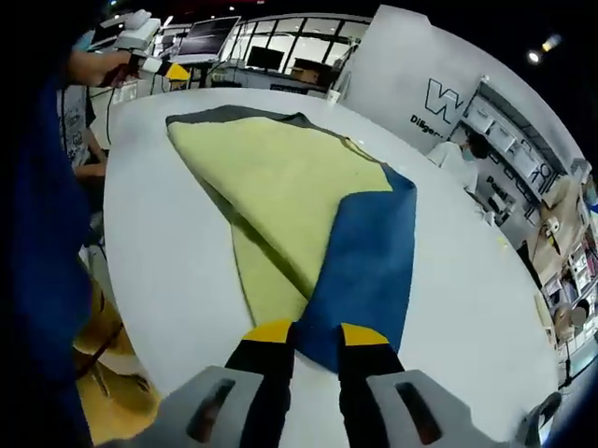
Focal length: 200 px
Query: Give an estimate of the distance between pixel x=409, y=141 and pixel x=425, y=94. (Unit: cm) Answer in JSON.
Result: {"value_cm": 74.8}
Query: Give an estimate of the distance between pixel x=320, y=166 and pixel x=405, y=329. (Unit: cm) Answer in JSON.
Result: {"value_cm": 24.6}
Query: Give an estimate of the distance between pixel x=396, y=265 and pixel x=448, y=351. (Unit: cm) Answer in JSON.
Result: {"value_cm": 11.7}
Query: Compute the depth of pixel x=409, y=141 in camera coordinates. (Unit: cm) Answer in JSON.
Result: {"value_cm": 225.0}
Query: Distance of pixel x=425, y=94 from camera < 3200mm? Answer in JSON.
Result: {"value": true}
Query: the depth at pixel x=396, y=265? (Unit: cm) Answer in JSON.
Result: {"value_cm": 19.1}
